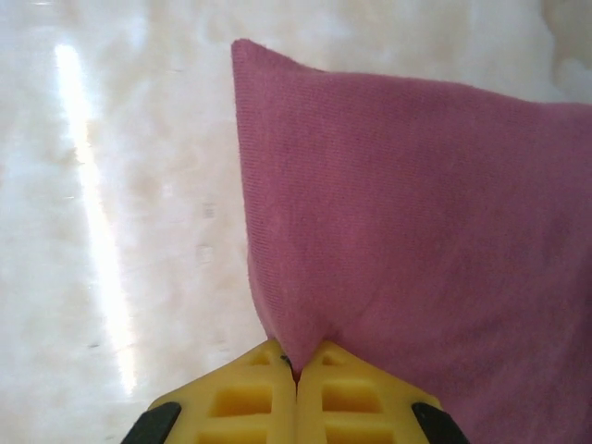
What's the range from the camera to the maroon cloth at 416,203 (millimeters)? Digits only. 105
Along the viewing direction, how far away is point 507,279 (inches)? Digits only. 4.9
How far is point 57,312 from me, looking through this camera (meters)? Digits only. 0.131
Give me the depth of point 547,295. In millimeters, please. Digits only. 130
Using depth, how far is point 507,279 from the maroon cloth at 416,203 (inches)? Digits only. 1.9
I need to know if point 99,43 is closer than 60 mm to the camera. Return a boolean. false
